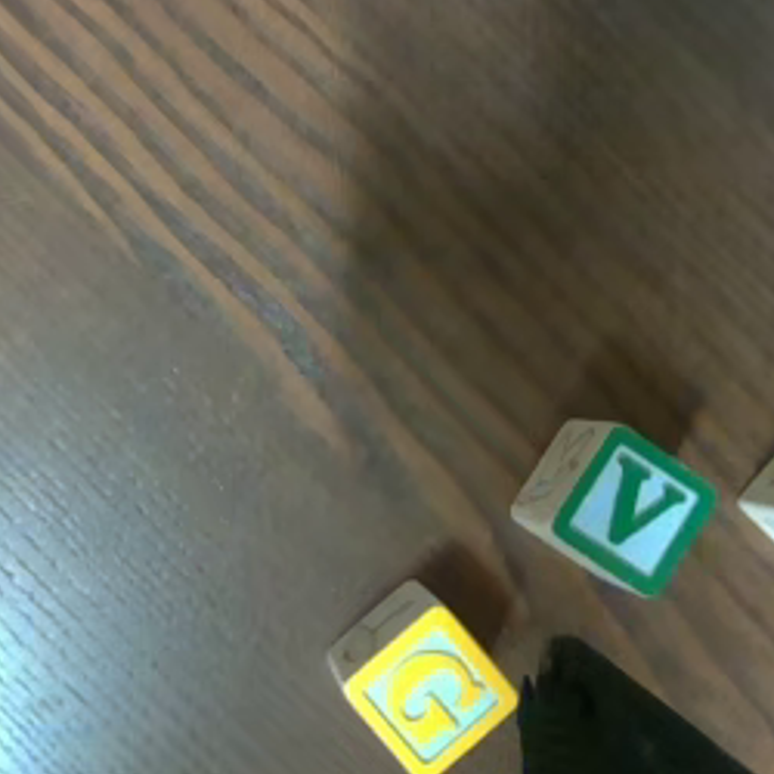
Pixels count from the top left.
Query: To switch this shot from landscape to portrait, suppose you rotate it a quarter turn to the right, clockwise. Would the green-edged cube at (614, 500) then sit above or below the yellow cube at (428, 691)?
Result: below
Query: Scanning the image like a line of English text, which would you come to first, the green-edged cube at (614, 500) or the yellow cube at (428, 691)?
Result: the yellow cube
